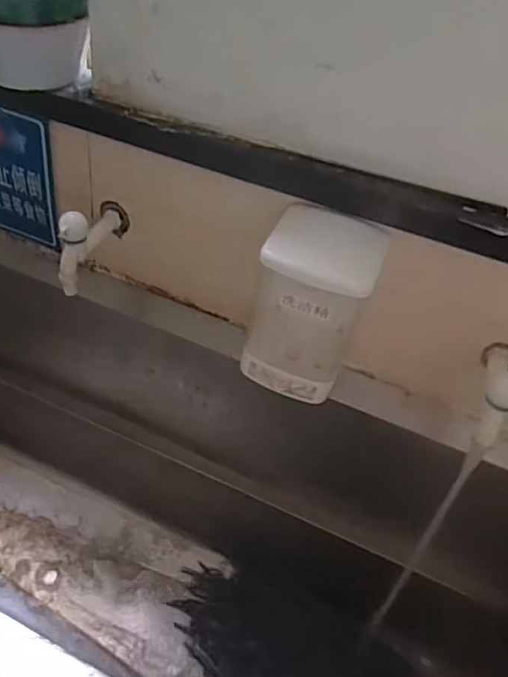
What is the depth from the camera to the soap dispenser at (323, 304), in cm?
62.8
